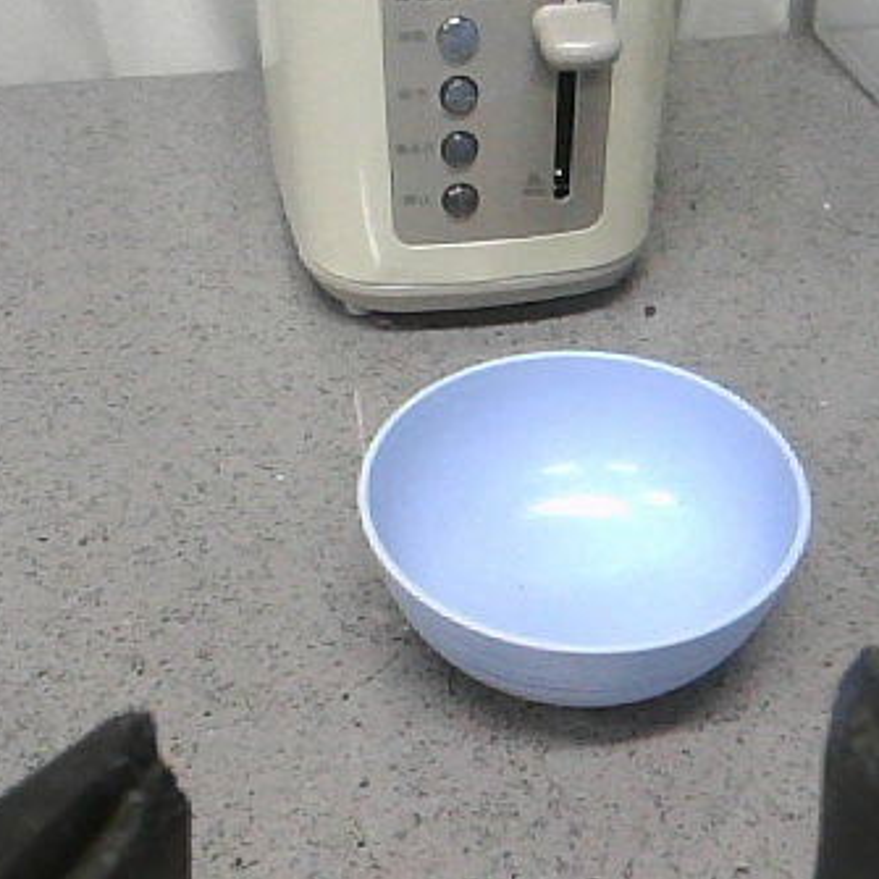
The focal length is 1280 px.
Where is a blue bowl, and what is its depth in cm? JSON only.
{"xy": [589, 520], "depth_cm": 43.7}
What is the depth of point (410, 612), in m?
0.361
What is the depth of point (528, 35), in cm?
44.8
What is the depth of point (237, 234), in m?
0.585
